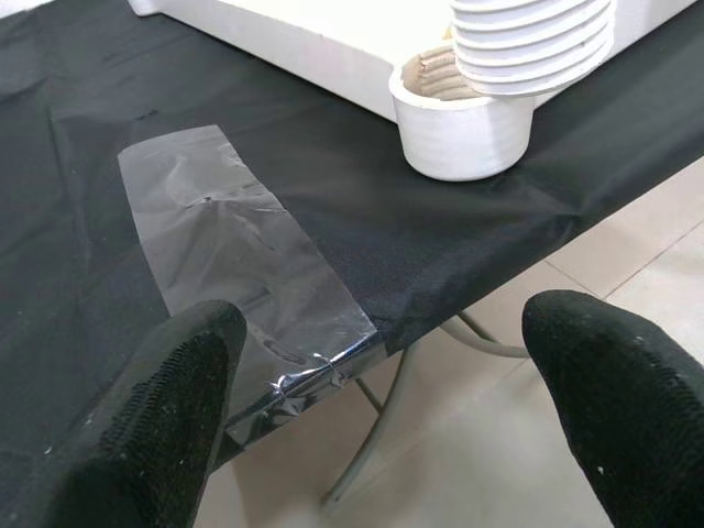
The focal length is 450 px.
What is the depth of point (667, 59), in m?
0.215
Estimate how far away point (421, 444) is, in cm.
78.2
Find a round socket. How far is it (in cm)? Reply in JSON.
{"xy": [462, 125], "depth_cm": 17.0}
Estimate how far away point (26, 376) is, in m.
0.158
